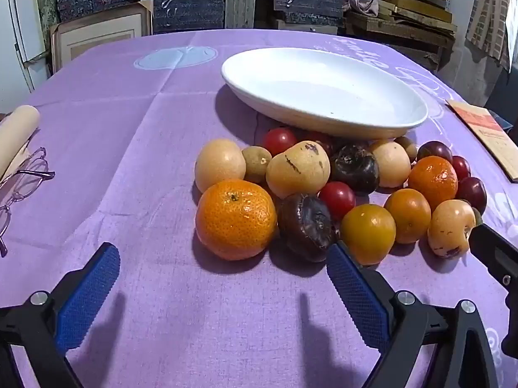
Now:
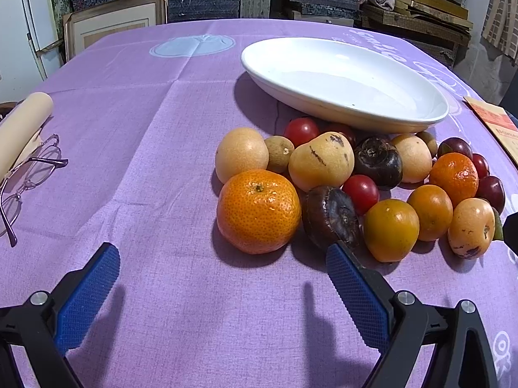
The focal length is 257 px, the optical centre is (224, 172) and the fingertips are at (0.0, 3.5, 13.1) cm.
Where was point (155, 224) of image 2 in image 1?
[138, 234]
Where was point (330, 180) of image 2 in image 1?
[305, 188]
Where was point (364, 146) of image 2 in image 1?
[341, 153]
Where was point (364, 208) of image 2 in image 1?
[340, 214]
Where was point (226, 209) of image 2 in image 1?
[203, 217]
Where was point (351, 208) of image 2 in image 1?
[327, 214]
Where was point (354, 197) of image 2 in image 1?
[329, 204]
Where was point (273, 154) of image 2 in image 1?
[251, 164]
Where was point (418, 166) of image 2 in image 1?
[396, 171]
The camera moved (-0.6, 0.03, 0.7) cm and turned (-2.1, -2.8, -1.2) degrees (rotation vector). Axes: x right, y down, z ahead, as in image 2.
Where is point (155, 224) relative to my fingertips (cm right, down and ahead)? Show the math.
Same point in image 1: (138, 234)
Lens distortion: small
With the camera's turn undone = (138, 234) rotated by (2.1, 2.8, 1.2) degrees = (151, 222)
Parallax in x = 151 - 155 = -4 px, too small to triangulate
Depth ~ 16.4 cm
Right of the camera ~ -4.6 cm
Down from the camera ~ 3.5 cm
From the fingertips = (right, down, depth) - fingertips = (-4.6, 3.5, 16.4) - (0.0, 3.5, 13.1) = (-4.6, 0.0, 3.3) cm
If I closed now, would that point be between the fingertips? no
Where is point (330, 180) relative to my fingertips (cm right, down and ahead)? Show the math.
Same point in image 1: (305, 188)
Lens distortion: too large to triangulate
Depth ~ 15.1 cm
Right of the camera ~ 6.6 cm
Down from the camera ~ 0.5 cm
From the fingertips = (right, down, depth) - fingertips = (6.6, 0.5, 15.1) - (0.0, 3.5, 13.1) = (6.6, -3.0, 2.0) cm
If I closed now, would that point be between the fingertips? no
